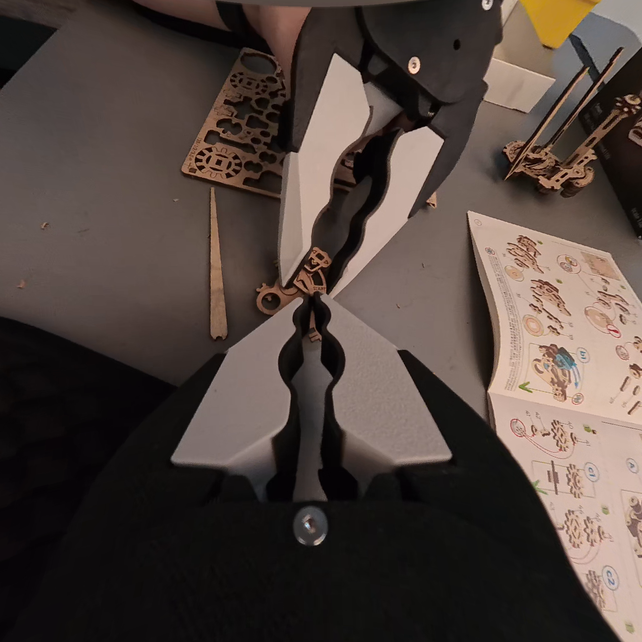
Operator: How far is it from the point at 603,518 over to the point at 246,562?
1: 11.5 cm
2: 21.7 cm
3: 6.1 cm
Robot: 2
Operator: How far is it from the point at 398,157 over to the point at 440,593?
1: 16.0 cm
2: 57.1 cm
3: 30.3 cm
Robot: 1
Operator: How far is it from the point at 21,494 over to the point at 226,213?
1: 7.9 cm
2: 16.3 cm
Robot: 2
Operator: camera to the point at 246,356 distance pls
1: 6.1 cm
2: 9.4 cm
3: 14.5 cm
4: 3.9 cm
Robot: 2
